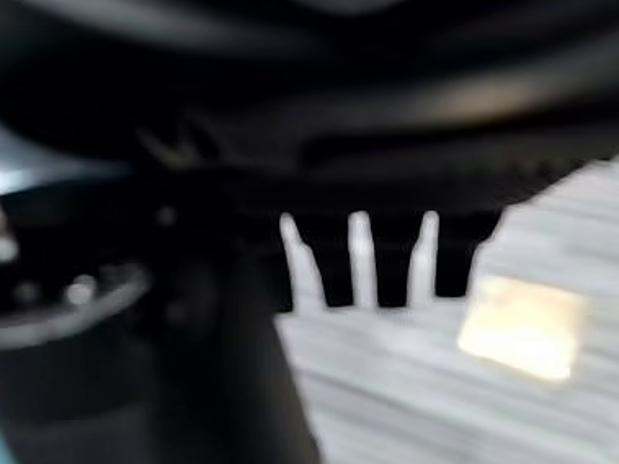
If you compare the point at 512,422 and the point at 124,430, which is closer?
the point at 124,430

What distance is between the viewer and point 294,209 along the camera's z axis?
7.9 centimetres

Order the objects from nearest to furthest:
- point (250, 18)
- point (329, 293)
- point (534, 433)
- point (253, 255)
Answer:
point (250, 18), point (253, 255), point (329, 293), point (534, 433)

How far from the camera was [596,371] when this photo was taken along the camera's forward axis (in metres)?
0.570

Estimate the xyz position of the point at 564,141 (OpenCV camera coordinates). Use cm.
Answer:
(3.2, -1.1, 6.0)

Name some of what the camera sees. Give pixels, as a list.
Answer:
- small gold plate (521, 329)

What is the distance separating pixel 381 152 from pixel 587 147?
27 mm

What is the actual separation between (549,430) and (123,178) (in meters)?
0.645

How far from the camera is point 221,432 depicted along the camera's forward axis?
0.221ft

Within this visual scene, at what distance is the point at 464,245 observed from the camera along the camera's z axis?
146mm

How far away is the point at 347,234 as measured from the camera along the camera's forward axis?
12.5cm

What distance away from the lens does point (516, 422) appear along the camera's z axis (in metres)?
0.577

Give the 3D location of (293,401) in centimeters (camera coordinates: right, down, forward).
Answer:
(-0.3, 2.8, 8.0)

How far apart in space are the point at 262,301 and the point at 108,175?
0.028m

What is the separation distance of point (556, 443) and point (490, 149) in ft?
2.059

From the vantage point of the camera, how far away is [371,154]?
2.44 inches

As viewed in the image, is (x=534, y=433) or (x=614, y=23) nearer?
(x=614, y=23)

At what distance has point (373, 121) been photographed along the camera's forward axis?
2.19 inches
